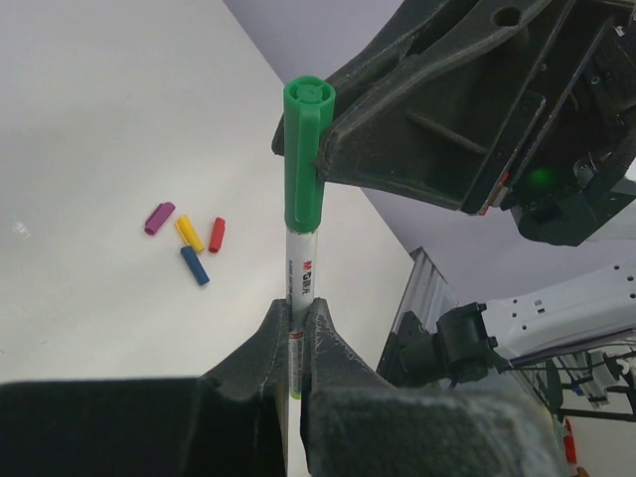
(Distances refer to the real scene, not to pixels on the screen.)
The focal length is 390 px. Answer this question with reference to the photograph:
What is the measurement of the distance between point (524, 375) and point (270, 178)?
0.781 metres

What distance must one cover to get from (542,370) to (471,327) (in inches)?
26.57

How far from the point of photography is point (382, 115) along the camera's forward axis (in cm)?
10.1

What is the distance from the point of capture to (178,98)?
0.483 meters

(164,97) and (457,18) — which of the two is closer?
(457,18)

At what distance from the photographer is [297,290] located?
0.435 ft

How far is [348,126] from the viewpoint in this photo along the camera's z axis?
0.307 ft

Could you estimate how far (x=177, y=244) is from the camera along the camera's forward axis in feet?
1.266

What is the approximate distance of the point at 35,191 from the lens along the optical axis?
1.013 ft

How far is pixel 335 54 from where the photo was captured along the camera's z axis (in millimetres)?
696

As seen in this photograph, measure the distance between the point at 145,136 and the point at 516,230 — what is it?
64.9cm

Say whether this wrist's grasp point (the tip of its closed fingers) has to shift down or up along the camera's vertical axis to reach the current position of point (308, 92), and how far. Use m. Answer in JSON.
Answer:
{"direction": "up", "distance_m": 0.060}

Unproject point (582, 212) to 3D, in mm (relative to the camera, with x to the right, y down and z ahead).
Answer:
(161, -18, 237)

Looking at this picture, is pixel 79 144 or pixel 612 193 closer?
pixel 612 193

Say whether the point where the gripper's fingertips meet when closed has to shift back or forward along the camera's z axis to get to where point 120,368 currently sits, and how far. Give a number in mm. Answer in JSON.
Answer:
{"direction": "forward", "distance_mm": 149}

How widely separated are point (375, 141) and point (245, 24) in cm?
75.0

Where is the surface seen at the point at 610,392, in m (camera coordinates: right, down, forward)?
(0.870, 0.454, 1.156)

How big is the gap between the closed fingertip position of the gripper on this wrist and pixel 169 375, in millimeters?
229

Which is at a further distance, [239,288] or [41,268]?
[239,288]

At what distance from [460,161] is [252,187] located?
0.397m

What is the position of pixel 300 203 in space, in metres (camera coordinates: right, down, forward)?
(-0.006, -0.011, 0.109)

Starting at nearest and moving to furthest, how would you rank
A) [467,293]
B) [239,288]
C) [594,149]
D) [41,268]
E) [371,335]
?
1. [594,149]
2. [41,268]
3. [239,288]
4. [371,335]
5. [467,293]

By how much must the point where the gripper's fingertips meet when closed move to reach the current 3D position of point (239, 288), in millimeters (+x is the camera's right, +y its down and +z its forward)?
(-82, 26, 271)

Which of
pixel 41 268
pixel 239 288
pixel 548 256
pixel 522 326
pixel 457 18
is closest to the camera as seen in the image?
pixel 457 18

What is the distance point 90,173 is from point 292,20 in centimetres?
50.8

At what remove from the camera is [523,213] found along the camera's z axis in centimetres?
24.9

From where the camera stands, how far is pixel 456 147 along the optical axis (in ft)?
0.453
